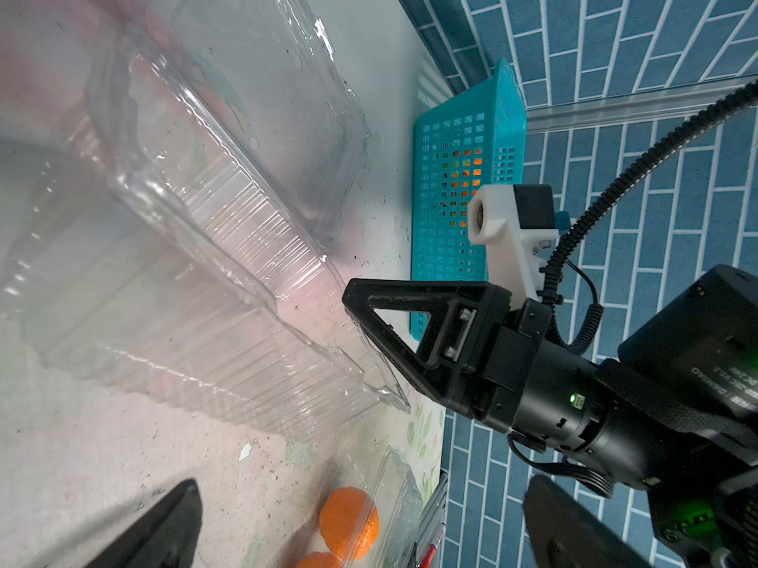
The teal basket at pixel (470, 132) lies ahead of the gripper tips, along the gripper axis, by 35.0 cm.
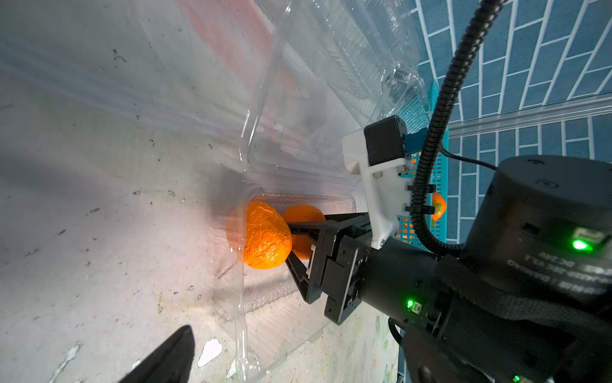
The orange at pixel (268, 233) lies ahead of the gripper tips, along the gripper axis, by 7.3 cm.
